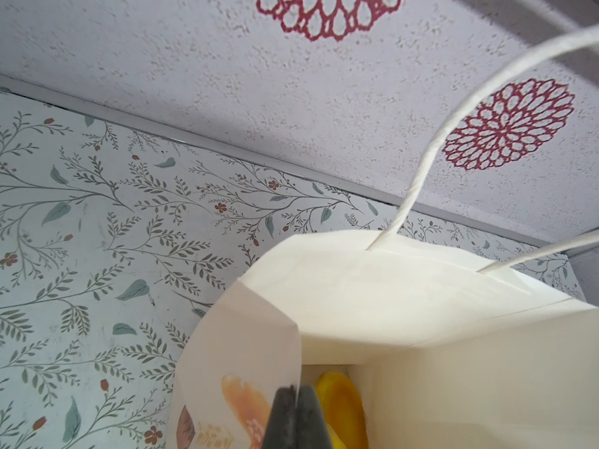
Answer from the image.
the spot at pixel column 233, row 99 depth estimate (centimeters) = 42
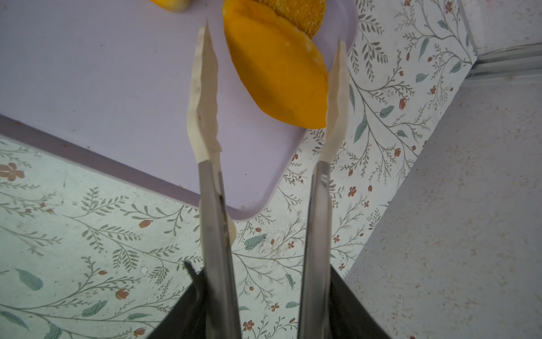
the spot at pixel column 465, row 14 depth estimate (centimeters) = 33
